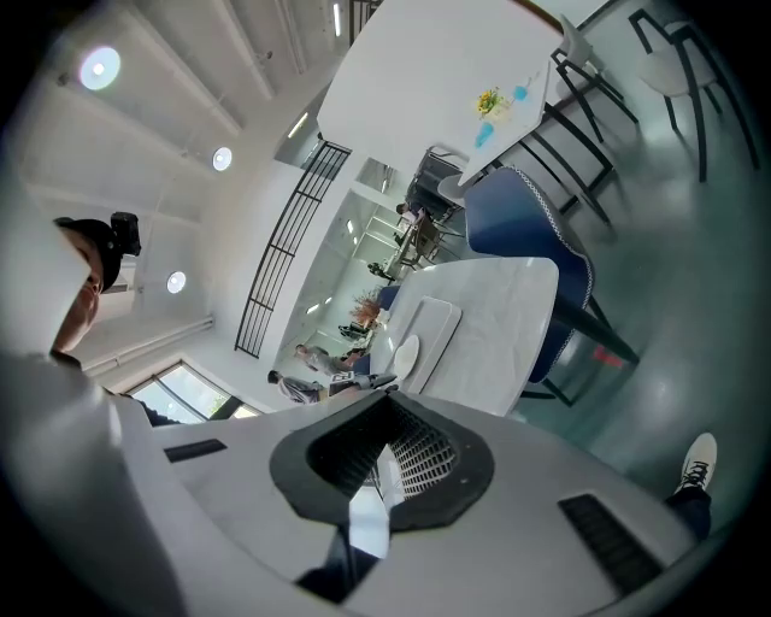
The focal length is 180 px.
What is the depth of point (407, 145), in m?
2.57
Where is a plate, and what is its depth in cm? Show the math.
Location: (405, 358)
Endpoints: (401, 378), (410, 337)
Span in pixels = sqrt((410 - 401)^2 + (378 - 337)^2) = 42 px
True span: about 13.7 cm
Depth = focal length * true span / span in pixels = 180 * 13.7 / 42 = 58.7 cm
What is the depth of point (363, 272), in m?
5.50
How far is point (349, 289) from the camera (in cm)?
552.3
